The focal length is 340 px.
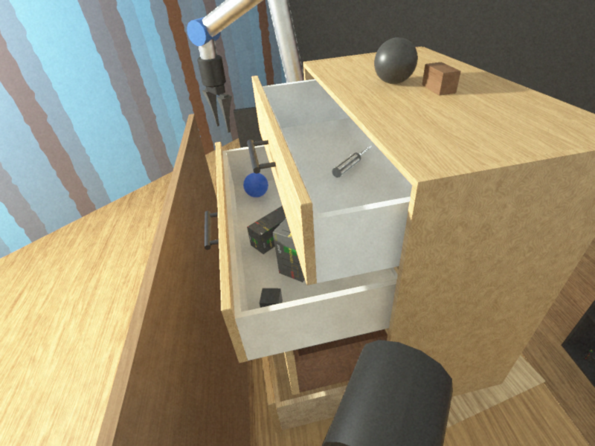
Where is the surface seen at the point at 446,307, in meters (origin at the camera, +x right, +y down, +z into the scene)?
(0.204, 0.116, 0.462)

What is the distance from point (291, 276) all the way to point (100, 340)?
176.0 centimetres

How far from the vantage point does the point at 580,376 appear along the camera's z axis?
4.985ft

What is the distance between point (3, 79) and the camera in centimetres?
213.5

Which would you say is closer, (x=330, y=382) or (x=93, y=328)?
(x=330, y=382)

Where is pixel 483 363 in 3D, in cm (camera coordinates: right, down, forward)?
(33.1, 25.1, 60.0)

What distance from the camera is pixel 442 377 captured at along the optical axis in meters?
0.319

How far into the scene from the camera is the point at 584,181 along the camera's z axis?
0.366 metres

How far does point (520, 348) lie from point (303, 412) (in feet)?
1.305

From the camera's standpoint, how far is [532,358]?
1.599 m

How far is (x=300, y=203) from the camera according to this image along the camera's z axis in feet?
1.068

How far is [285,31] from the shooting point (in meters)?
0.852

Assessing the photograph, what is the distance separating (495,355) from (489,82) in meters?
0.457

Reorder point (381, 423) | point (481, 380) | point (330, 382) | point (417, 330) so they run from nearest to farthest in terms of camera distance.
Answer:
1. point (381, 423)
2. point (417, 330)
3. point (330, 382)
4. point (481, 380)

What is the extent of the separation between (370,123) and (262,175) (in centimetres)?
36.4

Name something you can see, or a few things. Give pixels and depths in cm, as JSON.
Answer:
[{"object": "cube", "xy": [270, 296], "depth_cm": 51.1}, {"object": "ball", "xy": [396, 60], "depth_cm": 50.5}, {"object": "screwdriver", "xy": [348, 163], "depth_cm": 58.1}]

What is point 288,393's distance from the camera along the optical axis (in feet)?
2.230

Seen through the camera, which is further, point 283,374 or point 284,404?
point 283,374
